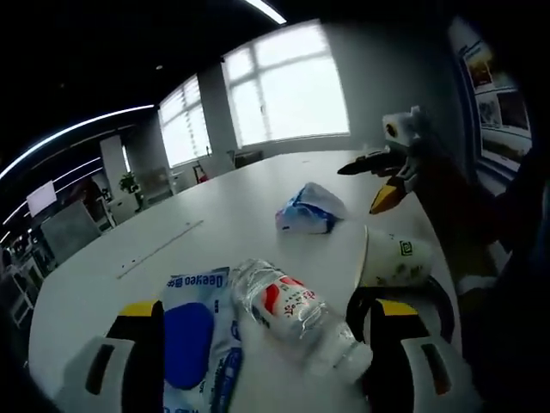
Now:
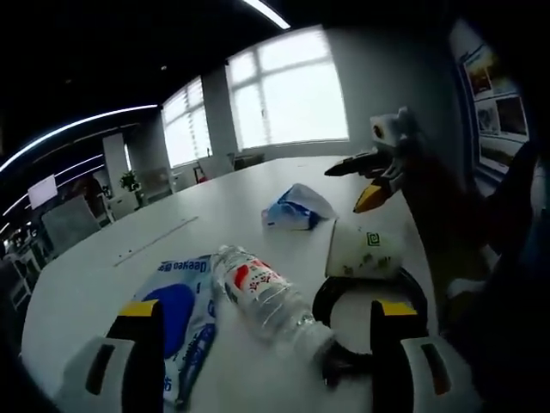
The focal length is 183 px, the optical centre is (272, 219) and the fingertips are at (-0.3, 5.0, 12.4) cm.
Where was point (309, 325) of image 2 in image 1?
[347, 344]
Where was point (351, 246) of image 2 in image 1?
[385, 256]
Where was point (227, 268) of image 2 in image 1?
[251, 285]
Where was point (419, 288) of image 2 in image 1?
[447, 297]
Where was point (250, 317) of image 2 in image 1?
[286, 343]
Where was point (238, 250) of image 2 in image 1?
[261, 265]
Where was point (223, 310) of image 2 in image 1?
[247, 330]
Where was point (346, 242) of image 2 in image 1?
[380, 252]
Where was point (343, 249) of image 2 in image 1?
[377, 259]
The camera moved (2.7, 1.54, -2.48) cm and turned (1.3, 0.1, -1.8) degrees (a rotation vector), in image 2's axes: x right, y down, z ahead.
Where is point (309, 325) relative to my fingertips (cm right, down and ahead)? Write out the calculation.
In image 1: (347, 344)
Lens distortion: too large to triangulate
Depth by eye ≈ 12.1 cm
Right of the camera ≈ 2.8 cm
Down from the camera ≈ 8.2 cm
From the fingertips = (right, down, depth) − fingertips = (2.8, 8.2, 12.1) − (-0.3, 5.0, 12.4) = (3.1, 3.2, -0.3) cm
Between the fingers? no
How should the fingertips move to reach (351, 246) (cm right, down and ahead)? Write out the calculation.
In image 1: (385, 256)
Lens distortion: too large to triangulate
Depth by eye ≈ 17.3 cm
Right of the camera ≈ 8.2 cm
Down from the camera ≈ 2.8 cm
From the fingertips = (right, down, depth) − fingertips = (8.2, 2.8, 17.3) − (-0.3, 5.0, 12.4) = (8.5, -2.2, 4.9) cm
Between the fingers? no
